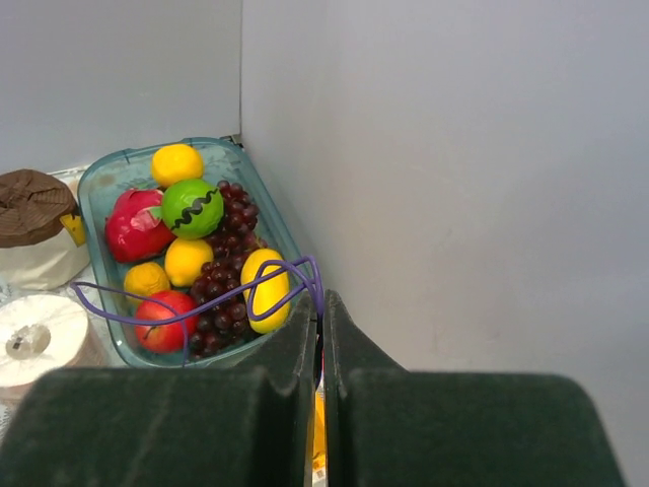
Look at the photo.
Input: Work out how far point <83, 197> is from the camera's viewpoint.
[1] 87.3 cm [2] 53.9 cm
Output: 2
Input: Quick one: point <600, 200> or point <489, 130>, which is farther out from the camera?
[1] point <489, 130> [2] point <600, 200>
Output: 1
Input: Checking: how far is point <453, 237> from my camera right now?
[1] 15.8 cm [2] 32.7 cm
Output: 2
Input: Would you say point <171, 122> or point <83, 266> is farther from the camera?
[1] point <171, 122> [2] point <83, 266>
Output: 1
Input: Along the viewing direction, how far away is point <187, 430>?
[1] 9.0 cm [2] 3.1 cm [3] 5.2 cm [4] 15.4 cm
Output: 2
